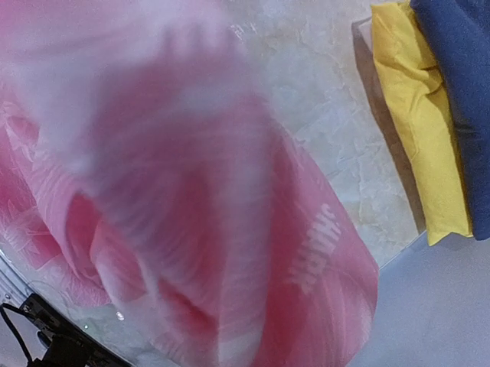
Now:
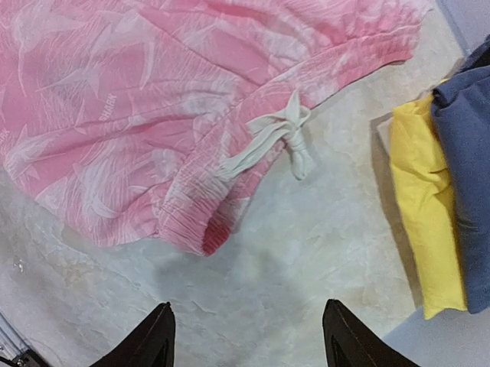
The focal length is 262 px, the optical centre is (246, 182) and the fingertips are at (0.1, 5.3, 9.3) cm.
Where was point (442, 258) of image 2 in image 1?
[441, 170]
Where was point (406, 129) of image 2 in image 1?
[385, 20]
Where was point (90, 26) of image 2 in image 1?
out of view
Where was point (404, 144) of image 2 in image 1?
[384, 36]
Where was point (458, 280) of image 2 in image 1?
[461, 198]
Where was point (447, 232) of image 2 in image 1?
[444, 139]
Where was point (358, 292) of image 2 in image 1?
[354, 207]
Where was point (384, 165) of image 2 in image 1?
[370, 69]
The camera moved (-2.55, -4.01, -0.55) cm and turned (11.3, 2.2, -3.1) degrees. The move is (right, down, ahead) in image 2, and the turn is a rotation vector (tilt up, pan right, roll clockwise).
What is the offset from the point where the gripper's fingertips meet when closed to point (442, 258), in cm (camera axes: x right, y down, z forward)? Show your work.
Same point in image 1: (441, 170)
Lens distortion: too large to triangulate
Estimated depth: about 20.8 cm
Right of the camera: about 20.1 cm
Down from the camera: about 7.8 cm
From the fingertips = (right, down, depth) - fingertips = (20.1, 7.8, 20.8) - (0.1, 5.3, 9.3) = (20.0, 2.5, 11.5) cm
Is that point where the fingertips would close? no
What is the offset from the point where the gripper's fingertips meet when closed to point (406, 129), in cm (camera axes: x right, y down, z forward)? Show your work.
Same point in image 1: (385, 20)
Lens distortion: too large to triangulate
Estimated depth: about 18.1 cm
Right of the camera: about 13.0 cm
Down from the camera: about -4.3 cm
From the fingertips = (right, down, depth) - fingertips = (13.0, -4.3, 18.1) - (0.1, 5.3, 9.3) = (12.9, -9.6, 8.8) cm
Is that point where the fingertips would close? no
